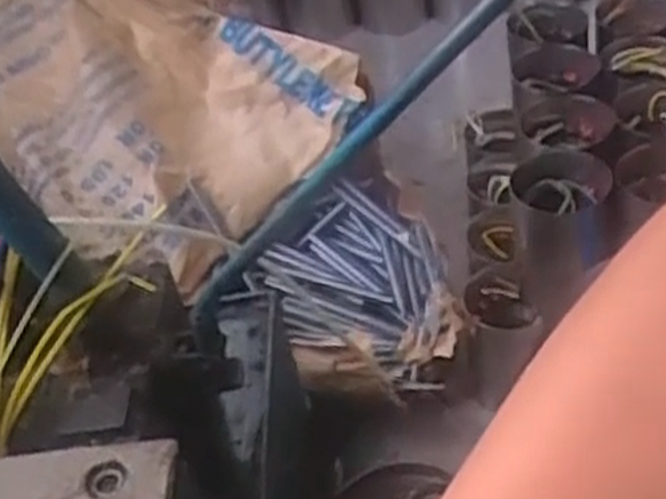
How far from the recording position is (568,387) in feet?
1.12

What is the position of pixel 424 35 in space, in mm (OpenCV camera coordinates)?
(144, -340, 1565)

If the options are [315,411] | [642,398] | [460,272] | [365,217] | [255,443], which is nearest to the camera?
[642,398]

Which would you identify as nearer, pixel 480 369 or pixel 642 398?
pixel 642 398

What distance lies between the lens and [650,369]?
1.064 ft

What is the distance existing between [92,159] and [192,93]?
0.13m

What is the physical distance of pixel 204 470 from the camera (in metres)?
0.67

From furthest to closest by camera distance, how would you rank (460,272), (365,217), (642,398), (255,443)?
1. (460,272)
2. (365,217)
3. (255,443)
4. (642,398)

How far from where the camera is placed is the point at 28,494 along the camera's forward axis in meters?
0.48

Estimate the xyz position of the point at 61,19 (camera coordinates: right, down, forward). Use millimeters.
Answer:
(-285, -245, 1086)

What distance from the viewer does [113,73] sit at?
3.462ft

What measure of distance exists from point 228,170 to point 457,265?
42.7 centimetres

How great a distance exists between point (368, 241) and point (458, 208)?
268mm

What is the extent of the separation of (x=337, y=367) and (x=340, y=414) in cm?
7.8

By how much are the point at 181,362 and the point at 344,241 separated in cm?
45.4

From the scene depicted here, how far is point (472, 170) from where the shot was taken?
1134mm

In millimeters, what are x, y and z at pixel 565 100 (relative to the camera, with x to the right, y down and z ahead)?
(235, -151, 986)

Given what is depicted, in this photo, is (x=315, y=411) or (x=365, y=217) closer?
(x=315, y=411)

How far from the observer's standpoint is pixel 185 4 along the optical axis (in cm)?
115.4

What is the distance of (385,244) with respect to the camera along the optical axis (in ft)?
3.53

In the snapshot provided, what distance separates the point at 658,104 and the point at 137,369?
54.5 centimetres

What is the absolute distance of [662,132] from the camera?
890 mm

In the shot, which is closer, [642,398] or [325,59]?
[642,398]
